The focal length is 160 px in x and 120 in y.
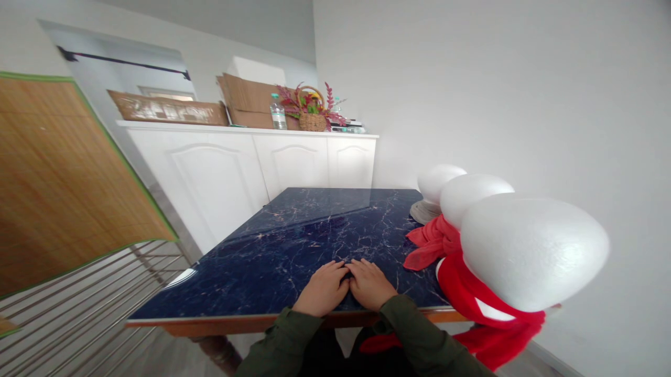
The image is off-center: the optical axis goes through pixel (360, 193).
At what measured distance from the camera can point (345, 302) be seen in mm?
324

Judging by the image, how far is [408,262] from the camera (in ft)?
1.406

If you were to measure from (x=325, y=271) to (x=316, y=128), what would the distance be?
92.5 centimetres

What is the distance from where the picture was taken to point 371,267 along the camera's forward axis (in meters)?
0.386

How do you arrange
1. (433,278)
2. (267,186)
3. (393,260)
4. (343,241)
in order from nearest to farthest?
(433,278) < (393,260) < (343,241) < (267,186)

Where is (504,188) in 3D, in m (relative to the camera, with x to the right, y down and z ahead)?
(0.339, -0.016, 0.389)

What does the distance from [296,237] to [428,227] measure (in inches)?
16.95

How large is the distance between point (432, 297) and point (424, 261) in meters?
0.103

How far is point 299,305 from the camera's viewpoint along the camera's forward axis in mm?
282

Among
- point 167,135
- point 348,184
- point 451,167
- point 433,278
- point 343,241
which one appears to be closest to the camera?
point 433,278

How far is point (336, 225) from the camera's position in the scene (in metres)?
0.603

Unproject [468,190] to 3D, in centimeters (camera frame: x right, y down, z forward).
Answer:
(27.0, -1.0, 41.2)

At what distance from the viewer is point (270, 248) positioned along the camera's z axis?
469 mm

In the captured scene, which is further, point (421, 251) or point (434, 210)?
point (434, 210)

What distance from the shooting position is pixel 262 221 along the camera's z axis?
611 mm

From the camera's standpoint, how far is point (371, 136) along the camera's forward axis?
1206 millimetres

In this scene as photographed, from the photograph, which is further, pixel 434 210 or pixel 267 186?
pixel 267 186

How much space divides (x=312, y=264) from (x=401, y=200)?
60.7 centimetres

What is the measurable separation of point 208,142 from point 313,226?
70.9 centimetres

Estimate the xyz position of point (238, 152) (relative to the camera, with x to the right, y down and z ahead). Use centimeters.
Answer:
(-60.9, -27.0, 82.1)

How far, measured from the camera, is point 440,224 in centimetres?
48.9

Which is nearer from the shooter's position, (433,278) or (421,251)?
(433,278)

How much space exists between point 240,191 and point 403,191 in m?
0.936
